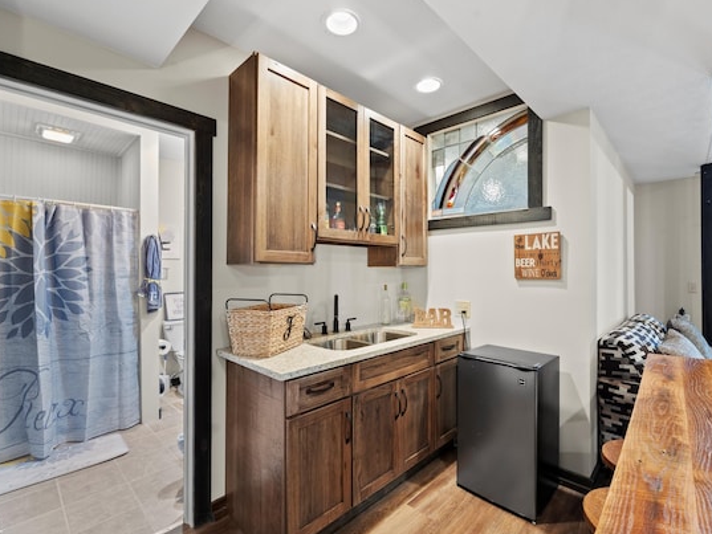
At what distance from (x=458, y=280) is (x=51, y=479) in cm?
310

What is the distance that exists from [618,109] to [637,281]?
2.59 metres

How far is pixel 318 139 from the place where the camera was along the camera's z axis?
208cm

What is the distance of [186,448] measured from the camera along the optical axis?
1888 mm

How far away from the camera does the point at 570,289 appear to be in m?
2.16

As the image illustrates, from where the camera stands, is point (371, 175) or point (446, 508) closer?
point (446, 508)

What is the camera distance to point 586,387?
6.85 feet

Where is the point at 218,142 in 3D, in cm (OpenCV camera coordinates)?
(-77, -70, 199)

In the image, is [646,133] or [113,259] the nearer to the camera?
[646,133]

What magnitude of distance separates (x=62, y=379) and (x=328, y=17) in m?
3.26

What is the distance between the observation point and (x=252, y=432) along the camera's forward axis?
5.77 ft

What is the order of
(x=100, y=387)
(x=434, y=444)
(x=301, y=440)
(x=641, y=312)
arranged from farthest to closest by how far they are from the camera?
(x=641, y=312)
(x=100, y=387)
(x=434, y=444)
(x=301, y=440)

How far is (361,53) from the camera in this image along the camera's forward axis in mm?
2060

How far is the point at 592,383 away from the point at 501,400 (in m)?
0.64

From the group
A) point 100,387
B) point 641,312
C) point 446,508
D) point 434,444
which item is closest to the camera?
point 446,508

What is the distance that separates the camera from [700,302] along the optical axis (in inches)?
140

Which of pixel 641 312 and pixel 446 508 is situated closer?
pixel 446 508

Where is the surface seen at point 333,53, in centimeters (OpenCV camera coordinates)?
(-13, -126, 207)

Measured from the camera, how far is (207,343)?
6.26ft

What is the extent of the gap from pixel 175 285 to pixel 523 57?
396cm

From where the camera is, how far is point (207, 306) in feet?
6.29

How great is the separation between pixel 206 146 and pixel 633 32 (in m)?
2.08

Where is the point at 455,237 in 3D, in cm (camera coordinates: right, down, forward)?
(79, -23, 276)
